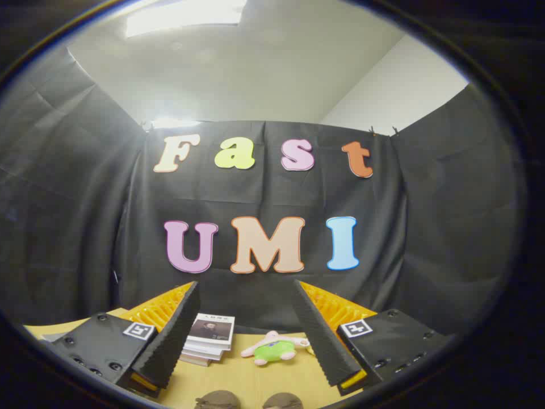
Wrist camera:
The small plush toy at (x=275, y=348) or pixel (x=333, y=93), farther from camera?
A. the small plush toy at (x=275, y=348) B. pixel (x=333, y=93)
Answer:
B
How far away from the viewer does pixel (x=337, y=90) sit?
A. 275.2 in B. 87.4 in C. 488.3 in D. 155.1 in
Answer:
B
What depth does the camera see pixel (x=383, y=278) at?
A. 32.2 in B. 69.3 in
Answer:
A
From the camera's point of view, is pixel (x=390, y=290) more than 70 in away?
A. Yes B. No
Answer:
B
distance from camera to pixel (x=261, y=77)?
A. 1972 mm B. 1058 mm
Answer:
A
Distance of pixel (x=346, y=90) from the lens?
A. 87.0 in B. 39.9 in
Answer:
A
